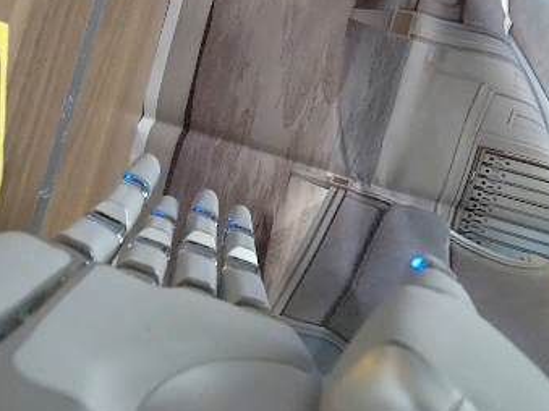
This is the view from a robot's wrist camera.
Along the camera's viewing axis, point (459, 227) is 18 in out.
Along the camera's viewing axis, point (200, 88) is 17 in out.
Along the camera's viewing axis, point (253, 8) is 17 in out.
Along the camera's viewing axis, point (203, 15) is 17 in out.
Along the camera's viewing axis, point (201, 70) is 17 in out.
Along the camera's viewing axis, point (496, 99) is 17 in out.
